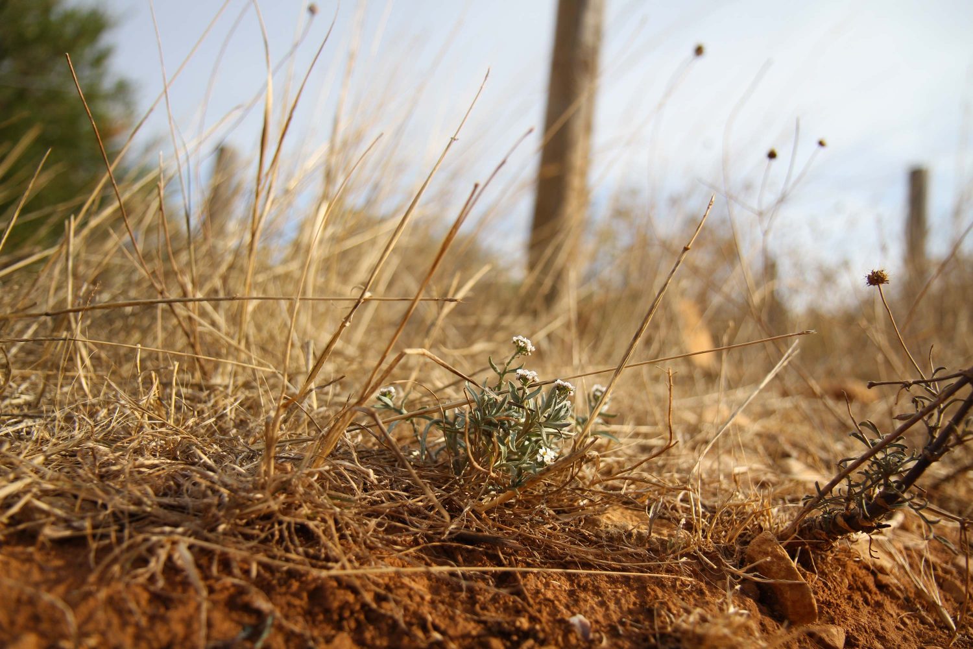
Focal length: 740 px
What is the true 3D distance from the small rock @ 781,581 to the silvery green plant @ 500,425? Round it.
~0.20 m
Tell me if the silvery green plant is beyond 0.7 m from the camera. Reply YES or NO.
NO
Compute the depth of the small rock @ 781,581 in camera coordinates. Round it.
~0.47 m
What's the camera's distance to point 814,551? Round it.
~0.52 m
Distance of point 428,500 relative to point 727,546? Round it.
~0.22 m
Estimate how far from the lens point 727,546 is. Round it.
~0.53 m
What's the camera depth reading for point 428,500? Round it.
~0.49 m
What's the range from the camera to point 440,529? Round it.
~0.46 m
